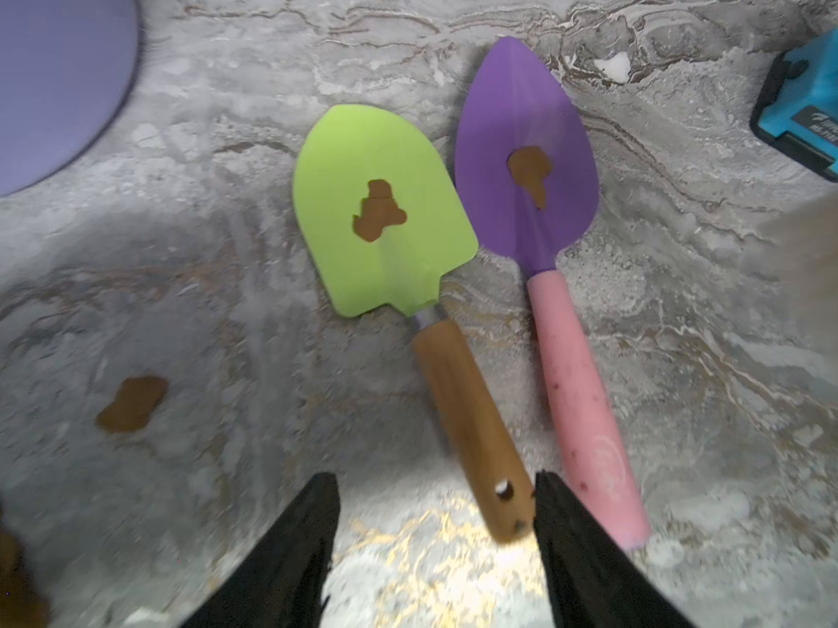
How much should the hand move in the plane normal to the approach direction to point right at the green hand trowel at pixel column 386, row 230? 2.6 centimeters left and 3.8 centimeters up
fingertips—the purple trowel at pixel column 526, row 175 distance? 14.6 centimeters
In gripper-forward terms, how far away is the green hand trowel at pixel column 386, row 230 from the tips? 10.4 centimeters
